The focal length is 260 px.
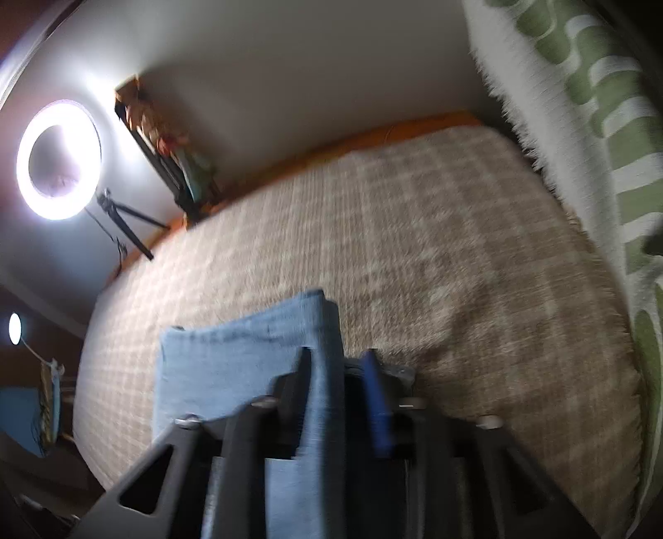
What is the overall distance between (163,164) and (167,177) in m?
0.028

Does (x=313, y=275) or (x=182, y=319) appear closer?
(x=313, y=275)

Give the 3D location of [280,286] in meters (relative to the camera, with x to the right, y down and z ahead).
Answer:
(-0.056, 0.000, 0.267)

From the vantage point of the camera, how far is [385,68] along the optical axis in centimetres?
28.5

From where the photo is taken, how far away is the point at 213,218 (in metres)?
0.416

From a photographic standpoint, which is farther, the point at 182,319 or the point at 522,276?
the point at 182,319

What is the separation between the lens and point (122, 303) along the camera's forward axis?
45.0 centimetres

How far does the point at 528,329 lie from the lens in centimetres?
15.2

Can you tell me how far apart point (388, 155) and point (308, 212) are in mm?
138

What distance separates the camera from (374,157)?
0.322 metres

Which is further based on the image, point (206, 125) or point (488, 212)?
point (206, 125)

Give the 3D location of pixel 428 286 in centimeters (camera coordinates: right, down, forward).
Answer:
(7.9, 0.0, 20.5)

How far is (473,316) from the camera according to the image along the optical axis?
177 mm

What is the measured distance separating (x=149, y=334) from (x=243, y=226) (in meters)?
0.236

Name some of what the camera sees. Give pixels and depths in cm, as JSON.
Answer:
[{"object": "checked bed", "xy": [414, 249], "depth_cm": 22.8}]

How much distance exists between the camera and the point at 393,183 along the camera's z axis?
283 mm

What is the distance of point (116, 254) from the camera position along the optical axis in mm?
612

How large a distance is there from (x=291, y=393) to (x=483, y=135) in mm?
386
